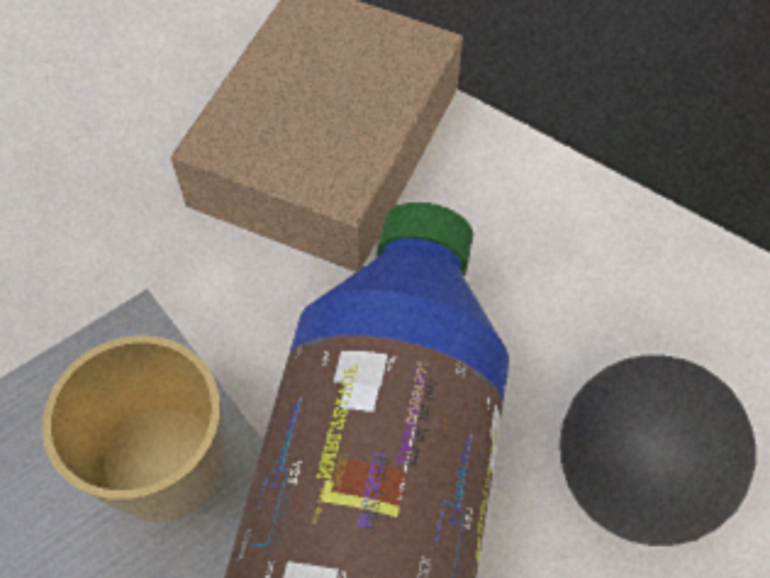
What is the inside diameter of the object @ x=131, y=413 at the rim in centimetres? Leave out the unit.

4

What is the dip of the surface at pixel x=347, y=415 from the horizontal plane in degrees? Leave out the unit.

14

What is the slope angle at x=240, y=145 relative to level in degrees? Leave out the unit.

0

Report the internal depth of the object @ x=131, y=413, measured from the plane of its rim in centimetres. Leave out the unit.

4

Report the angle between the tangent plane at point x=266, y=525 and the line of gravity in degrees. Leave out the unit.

47

